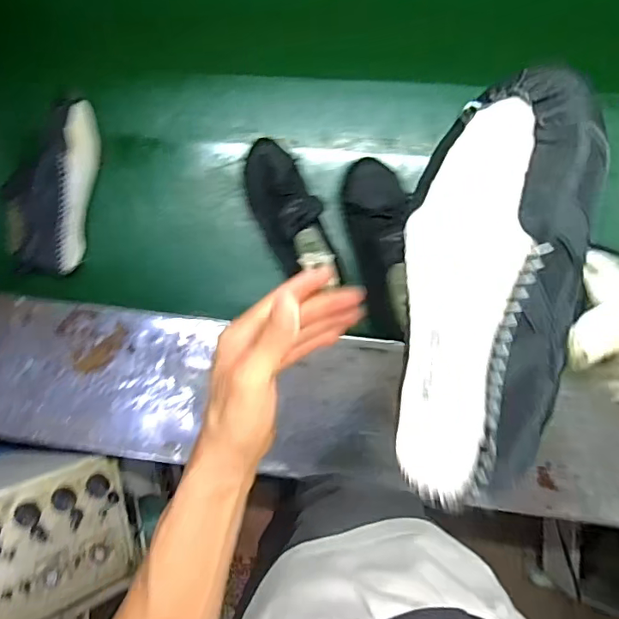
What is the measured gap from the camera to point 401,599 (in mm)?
450

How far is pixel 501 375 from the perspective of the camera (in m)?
0.30

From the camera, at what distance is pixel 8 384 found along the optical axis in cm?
72.0

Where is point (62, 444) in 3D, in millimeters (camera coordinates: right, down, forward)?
(-394, 212, 737)

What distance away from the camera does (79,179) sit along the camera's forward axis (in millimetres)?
675

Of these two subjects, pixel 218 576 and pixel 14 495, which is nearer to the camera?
pixel 218 576

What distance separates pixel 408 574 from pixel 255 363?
0.27 m

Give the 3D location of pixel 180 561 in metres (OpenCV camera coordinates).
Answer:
(-0.089, 0.166, 0.329)

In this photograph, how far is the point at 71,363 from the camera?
2.368 ft

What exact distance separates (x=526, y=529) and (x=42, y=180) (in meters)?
1.49

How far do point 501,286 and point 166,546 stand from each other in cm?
26.7

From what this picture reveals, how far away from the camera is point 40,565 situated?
30.05 inches

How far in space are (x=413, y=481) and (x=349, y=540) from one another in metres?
0.21

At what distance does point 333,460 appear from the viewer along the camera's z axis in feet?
2.47

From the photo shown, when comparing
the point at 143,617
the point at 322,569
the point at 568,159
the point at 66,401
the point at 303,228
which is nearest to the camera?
the point at 568,159

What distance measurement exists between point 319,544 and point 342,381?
24.5 cm

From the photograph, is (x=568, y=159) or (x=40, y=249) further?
(x=40, y=249)

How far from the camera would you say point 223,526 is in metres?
0.34

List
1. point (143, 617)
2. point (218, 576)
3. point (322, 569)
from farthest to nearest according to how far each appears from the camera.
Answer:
point (322, 569) → point (218, 576) → point (143, 617)

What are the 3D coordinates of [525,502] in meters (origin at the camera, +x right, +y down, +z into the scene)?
(0.298, 0.272, 0.786)

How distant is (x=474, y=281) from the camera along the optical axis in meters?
0.30

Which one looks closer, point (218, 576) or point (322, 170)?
point (218, 576)

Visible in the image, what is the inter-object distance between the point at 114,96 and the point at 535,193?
70.0 centimetres
